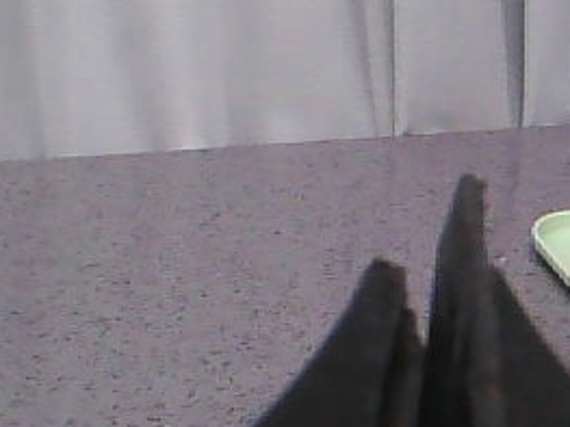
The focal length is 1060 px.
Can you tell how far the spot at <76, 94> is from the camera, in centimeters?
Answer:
79.7 centimeters.
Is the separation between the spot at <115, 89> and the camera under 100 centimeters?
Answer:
Yep.
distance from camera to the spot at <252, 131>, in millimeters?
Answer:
824 millimeters.
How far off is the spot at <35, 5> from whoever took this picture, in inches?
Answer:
30.3 inches.
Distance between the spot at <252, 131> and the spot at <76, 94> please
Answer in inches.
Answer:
5.1 inches.
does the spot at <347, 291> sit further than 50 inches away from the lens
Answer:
Nope.
